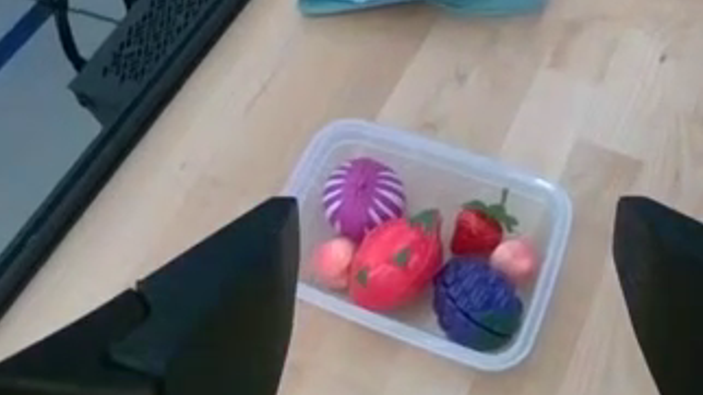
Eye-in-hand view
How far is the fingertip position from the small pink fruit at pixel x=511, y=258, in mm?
336 millimetres

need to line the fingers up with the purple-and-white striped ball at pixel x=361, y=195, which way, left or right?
left

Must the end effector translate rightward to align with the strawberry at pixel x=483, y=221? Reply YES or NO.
YES

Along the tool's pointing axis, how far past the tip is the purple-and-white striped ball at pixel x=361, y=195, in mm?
308 millimetres

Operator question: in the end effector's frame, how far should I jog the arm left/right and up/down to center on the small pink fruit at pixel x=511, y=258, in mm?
58 millimetres right; 177 millimetres down

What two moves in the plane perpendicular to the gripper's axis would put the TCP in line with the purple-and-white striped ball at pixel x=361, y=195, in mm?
35 millimetres left; 148 millimetres down

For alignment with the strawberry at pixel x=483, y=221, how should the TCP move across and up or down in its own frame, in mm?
42 millimetres right; 163 millimetres down

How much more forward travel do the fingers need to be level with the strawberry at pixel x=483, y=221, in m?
0.300 metres

